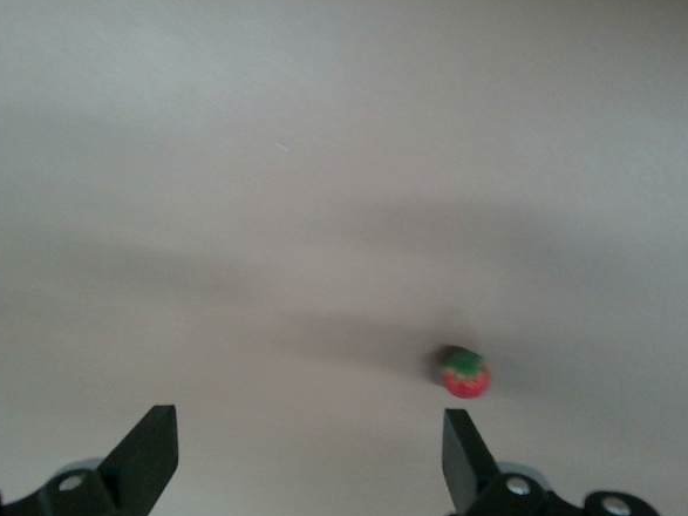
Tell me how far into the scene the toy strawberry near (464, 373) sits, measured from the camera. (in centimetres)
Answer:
30.5
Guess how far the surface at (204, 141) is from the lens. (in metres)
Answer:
0.297
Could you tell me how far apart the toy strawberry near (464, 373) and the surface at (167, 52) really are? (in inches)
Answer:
11.2
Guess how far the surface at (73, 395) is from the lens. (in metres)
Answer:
0.351
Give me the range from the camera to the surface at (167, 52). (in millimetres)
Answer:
284
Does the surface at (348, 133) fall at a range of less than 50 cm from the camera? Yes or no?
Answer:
Yes
